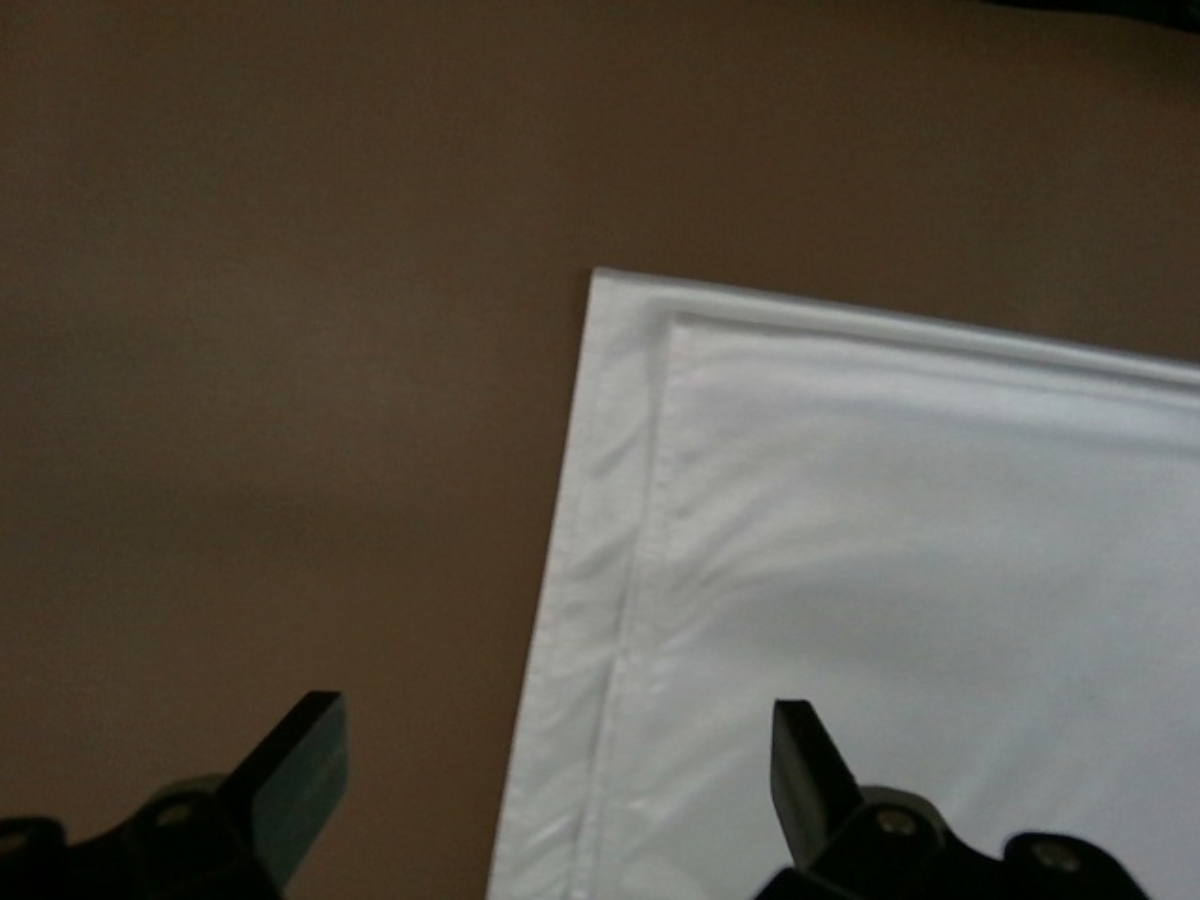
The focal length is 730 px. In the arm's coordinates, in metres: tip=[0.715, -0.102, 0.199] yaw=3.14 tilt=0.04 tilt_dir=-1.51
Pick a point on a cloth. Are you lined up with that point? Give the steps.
Cloth: pixel (899, 563)
Where the gripper would land: (587, 565)
Gap right in the picture ≈ 0.156 m
Gap up in the picture ≈ -0.002 m
Picture right, in the arm's axes = (cos(yaw), sin(yaw)) = (cos(3.14), sin(3.14)) = (-1.000, 0.002)
Picture up, in the arm's axes = (-sin(yaw), cos(yaw)) = (-0.002, -1.000)
Move = gap right × picture right + gap up × picture up = 0.156 × (-1.000, 0.002) + (-0.002) × (-0.002, -1.000) = (-0.156, 0.002) m
New position = tip + move = (0.715, -0.102) + (-0.156, 0.002) = (0.559, -0.100) m
Distance to move = √((-0.156)² + 0.002²) = 0.156 m
Lined up (within 0.02 m)? 0.156 ≥ 0.02, so no
